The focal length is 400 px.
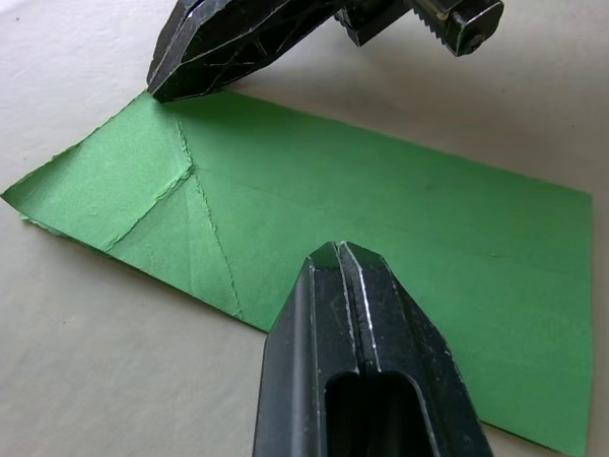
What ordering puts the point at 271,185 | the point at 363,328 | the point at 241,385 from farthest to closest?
the point at 271,185
the point at 241,385
the point at 363,328

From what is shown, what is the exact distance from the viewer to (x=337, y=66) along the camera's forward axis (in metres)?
0.144

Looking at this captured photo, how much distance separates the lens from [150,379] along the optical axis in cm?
9.0

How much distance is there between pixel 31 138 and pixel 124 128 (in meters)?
0.027

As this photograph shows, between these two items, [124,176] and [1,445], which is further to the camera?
[124,176]

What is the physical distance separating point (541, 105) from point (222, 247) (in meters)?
0.121

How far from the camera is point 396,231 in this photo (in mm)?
105

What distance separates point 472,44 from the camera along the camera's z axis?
11.0 cm

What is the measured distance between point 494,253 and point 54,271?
0.377 feet

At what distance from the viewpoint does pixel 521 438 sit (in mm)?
83

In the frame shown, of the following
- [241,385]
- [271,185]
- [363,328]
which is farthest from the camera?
[271,185]

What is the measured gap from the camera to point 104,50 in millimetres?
149

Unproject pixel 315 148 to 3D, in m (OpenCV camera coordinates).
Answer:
(0.003, -0.025, 0.127)

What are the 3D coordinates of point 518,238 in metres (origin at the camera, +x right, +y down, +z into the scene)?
(0.058, 0.003, 0.107)

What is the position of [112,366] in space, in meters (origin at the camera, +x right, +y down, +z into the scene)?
(-0.044, 0.032, 0.091)

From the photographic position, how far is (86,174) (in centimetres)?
11.7

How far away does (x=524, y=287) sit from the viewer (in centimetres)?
10.0

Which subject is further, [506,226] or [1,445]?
[506,226]

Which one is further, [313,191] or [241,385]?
[313,191]

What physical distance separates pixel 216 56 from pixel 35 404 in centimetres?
10.2

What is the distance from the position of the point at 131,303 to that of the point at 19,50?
115 millimetres

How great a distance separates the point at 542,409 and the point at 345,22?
125 millimetres

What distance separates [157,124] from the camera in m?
0.128
